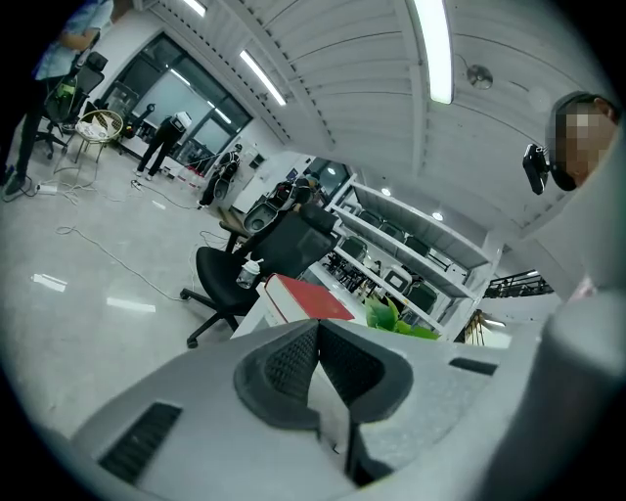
**Which is farther away in this picture, the spot at pixel (421, 286) or the spot at pixel (281, 126)? Reply in plain English.**
Of the spot at pixel (421, 286) and the spot at pixel (281, 126), the more remote from the camera is the spot at pixel (281, 126).

**In three-dimensional space, how far apart are the spot at pixel (419, 222) and the spot at pixel (381, 236)? No need to be exact. Reply in plain English.**
The straight-line distance between the spot at pixel (419, 222) and the spot at pixel (381, 236) is 0.5 m.

**What's the range from the camera to the spot at pixel (440, 249)? No need to be exact. Reply in plain English.**
The distance from the camera to the spot at pixel (440, 249) is 1.6 m.

**Say the depth of the spot at pixel (381, 236). No need to be exact. Reply in plain English.**
The spot at pixel (381, 236) is at a depth of 1.5 m.

**how far apart the spot at pixel (421, 286) and the spot at pixel (281, 126)
No need to be exact. Reply in plain English.**
Taking depth into account, the spot at pixel (421, 286) and the spot at pixel (281, 126) are 4.6 m apart.

